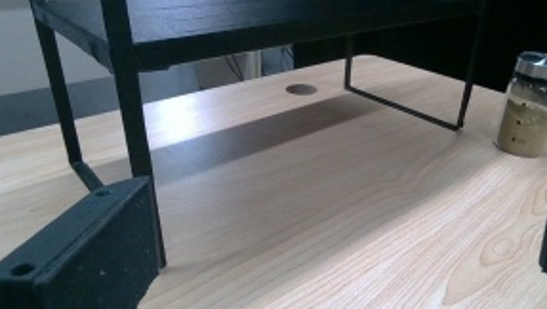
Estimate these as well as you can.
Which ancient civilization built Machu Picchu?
Machu Picchu was built by the Inca in the 15th century.
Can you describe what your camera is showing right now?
I see a black shelf with thin metal legs standing on a light wood-grain table, with a clear jar with a silver lid at the right and a dark gripper part in the lower left corner.
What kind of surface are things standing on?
A light wood-grain tabletop.
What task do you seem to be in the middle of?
It isn't clear from this view, as I'm not holding anything that I can see.
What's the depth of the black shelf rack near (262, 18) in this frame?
Roughly 359 mm from the viewpoint.
